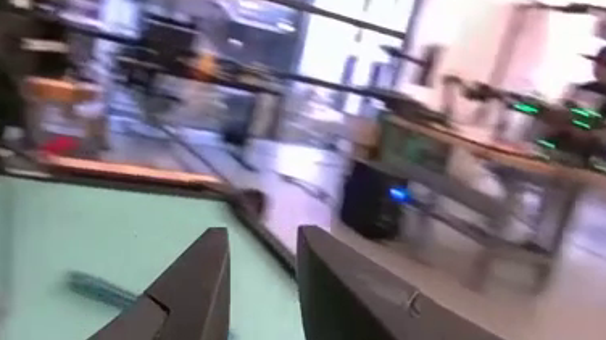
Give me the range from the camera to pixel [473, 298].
316.0 centimetres, roughly.
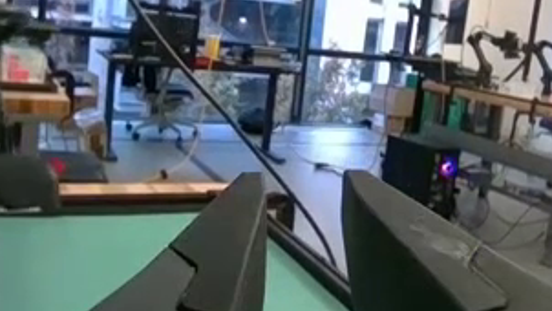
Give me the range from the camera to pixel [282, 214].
83.9 centimetres, roughly.
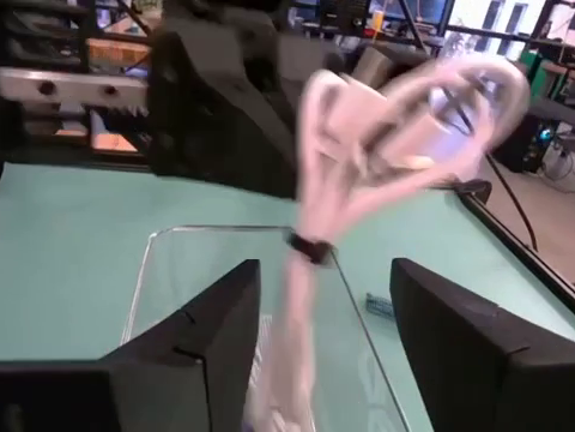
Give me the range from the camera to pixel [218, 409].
6.6 centimetres, roughly.
